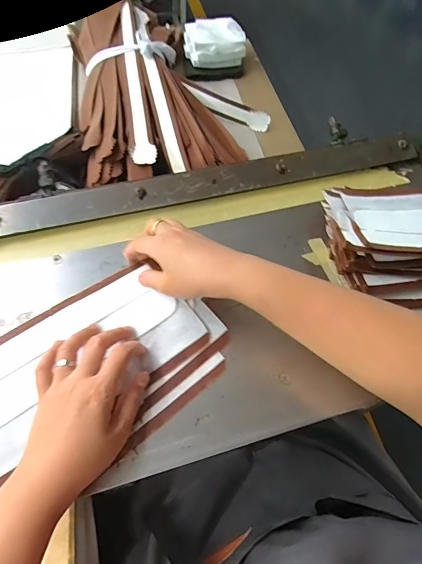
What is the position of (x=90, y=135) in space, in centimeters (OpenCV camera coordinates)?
(-20.1, -24.3, 59.7)

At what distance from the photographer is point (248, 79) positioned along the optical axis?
0.86m

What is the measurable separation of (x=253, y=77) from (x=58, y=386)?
2.799 feet

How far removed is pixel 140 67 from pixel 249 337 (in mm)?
599

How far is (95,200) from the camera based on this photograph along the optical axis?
0.42 metres

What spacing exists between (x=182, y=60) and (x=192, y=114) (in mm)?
299

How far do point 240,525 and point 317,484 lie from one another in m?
0.10

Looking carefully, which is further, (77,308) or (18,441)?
(77,308)

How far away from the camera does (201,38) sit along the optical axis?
0.81 m

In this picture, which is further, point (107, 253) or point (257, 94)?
point (257, 94)

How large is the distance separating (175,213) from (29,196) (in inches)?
6.65

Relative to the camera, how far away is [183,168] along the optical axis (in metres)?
0.60

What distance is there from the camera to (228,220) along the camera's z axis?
43.9cm

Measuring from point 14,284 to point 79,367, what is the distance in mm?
153

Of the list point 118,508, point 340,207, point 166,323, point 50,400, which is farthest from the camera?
point 118,508

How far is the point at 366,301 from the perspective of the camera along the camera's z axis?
0.935ft

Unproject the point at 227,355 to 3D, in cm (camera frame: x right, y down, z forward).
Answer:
(1.6, 7.0, 34.5)

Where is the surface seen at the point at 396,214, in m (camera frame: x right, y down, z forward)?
(0.203, -0.073, 0.390)

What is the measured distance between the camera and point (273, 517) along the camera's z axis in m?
0.39

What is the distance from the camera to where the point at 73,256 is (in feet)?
1.33

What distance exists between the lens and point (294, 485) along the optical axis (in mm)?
423

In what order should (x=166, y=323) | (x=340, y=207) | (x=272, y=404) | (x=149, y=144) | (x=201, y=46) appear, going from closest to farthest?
(x=272, y=404) → (x=166, y=323) → (x=340, y=207) → (x=149, y=144) → (x=201, y=46)

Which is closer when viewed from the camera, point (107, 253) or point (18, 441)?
point (18, 441)
